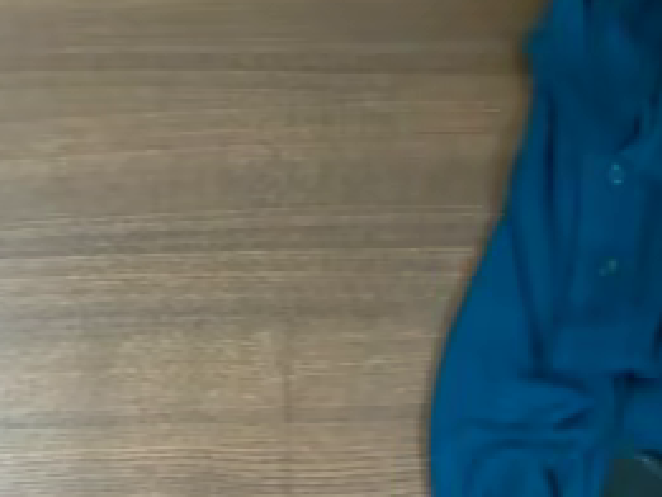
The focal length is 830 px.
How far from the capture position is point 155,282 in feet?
1.570

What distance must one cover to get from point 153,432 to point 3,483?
0.084m

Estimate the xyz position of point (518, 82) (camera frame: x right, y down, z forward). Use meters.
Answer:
(0.119, -0.108, 0.544)

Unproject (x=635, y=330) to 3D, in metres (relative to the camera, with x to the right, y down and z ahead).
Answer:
(0.157, 0.042, 0.462)

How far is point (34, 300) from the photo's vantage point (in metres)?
0.469

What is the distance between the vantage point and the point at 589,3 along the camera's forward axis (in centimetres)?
54.1

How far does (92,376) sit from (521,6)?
0.369 m

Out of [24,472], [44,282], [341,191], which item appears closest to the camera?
[24,472]

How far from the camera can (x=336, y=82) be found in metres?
0.534

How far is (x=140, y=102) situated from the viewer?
518 mm

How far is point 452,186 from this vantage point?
51.5 centimetres

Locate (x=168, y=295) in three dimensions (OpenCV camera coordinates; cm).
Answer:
(-9.6, 2.7, 47.6)

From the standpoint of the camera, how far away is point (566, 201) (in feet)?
1.619

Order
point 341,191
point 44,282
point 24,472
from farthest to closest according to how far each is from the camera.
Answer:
point 341,191
point 44,282
point 24,472

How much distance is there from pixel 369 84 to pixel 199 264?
163mm

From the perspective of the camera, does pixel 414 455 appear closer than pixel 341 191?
Yes

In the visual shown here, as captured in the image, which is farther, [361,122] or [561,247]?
[361,122]

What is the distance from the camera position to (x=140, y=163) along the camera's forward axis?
503 millimetres

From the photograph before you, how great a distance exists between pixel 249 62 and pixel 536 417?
10.85 inches

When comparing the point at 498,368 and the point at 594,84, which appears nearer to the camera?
the point at 498,368

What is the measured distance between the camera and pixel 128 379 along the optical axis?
0.458m

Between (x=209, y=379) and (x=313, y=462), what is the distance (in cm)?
7.2

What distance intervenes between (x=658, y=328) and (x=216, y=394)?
23.9 centimetres
